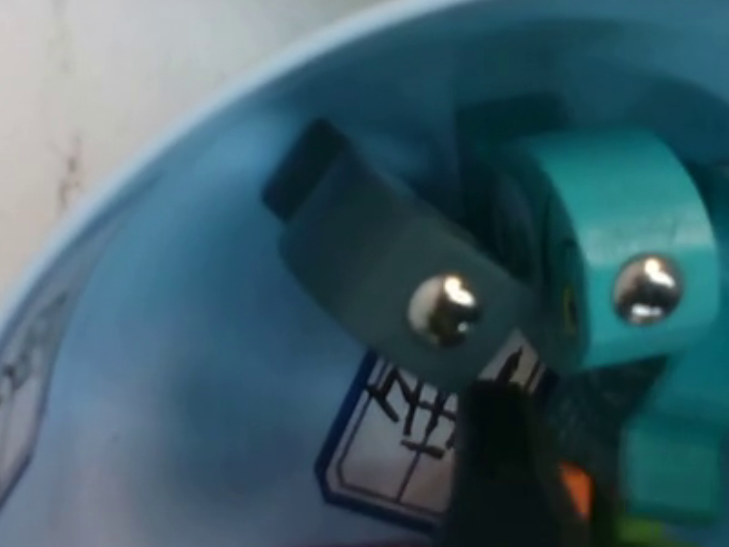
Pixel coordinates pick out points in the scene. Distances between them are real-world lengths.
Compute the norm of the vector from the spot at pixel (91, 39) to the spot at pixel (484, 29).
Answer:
The distance separating the spot at pixel (91, 39) and the spot at pixel (484, 29) is roughly 1.8 inches.
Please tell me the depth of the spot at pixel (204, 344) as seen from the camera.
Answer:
Judging by eye, the spot at pixel (204, 344) is 5.1 inches from the camera.
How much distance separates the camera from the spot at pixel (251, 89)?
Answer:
The spot at pixel (251, 89) lies at roughly 3.0 inches from the camera.
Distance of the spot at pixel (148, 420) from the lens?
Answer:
From the lens, the spot at pixel (148, 420) is about 5.1 inches away.
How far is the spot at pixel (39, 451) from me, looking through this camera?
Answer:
From the lens, the spot at pixel (39, 451) is about 4.5 inches away.
